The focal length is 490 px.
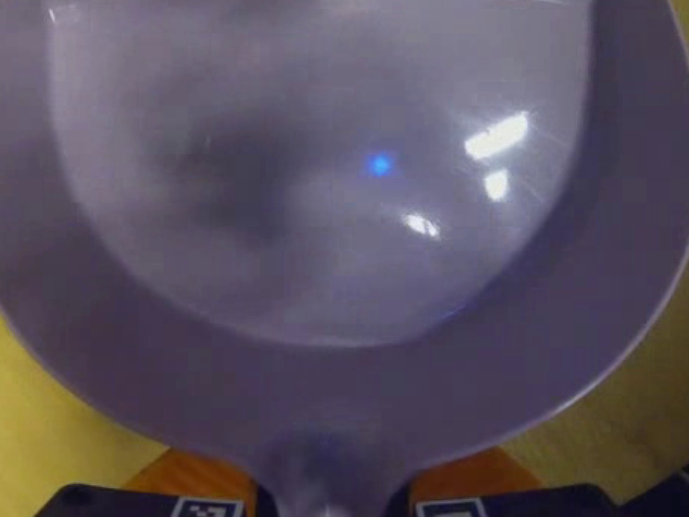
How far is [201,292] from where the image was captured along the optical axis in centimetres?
13.7

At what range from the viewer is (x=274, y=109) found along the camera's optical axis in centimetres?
12.8

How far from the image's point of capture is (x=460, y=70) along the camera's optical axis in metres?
0.13

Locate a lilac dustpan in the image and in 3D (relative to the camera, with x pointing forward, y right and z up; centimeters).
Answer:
[333, 154], at (13.3, -0.3, 3.3)

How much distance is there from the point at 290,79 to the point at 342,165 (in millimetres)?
32

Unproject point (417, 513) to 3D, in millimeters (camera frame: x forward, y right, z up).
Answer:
(77, 14, -53)

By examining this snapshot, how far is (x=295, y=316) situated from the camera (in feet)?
0.46

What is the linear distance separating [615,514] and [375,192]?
0.362 feet

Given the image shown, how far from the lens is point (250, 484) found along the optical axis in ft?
0.30

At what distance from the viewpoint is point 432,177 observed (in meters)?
0.14

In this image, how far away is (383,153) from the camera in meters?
0.13

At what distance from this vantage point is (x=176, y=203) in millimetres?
133

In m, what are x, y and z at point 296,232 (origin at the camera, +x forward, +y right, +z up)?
(0.137, -0.014, 0.008)
